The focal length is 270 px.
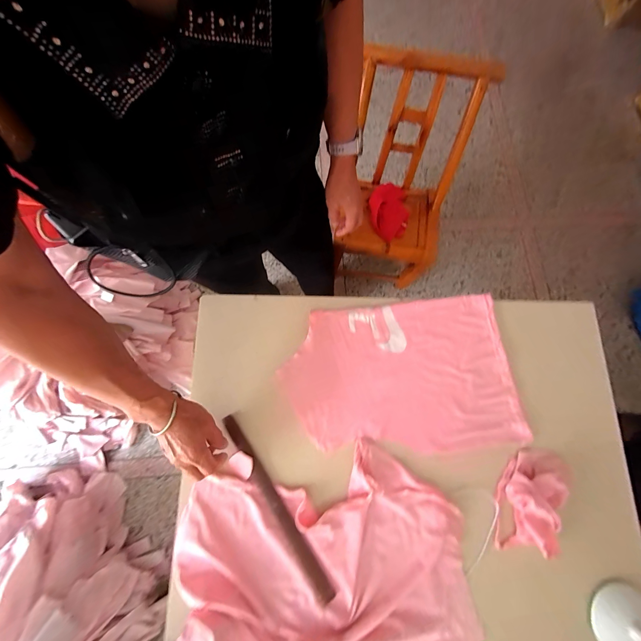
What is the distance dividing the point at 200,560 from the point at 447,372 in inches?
20.30

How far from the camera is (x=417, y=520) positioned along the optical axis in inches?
17.99

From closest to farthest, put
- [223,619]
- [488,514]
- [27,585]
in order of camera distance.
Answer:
[223,619], [488,514], [27,585]

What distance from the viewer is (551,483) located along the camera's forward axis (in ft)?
1.46

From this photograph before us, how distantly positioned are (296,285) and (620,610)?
1144mm

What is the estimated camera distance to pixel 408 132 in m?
1.34

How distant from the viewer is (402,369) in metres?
0.51

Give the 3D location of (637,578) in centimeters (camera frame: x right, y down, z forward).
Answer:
(50.1, 40.8, 43.3)

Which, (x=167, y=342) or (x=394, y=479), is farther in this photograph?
(x=167, y=342)

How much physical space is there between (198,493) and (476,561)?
466 mm

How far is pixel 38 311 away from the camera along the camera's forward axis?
26.3 centimetres

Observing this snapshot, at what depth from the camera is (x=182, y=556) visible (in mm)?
434

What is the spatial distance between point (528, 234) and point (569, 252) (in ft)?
0.58

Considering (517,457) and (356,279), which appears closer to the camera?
(517,457)

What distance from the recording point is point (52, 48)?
0.488 ft

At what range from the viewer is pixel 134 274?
0.95m

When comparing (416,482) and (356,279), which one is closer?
(416,482)

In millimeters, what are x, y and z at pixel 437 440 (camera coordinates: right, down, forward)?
(207, 211, 484)

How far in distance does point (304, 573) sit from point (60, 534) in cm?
92.7

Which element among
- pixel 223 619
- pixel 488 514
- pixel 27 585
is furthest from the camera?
pixel 27 585

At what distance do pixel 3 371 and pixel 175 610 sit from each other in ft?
2.62

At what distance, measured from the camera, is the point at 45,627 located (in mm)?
742

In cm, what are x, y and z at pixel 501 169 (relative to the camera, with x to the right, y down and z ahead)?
(87.5, -73.0, 132.5)
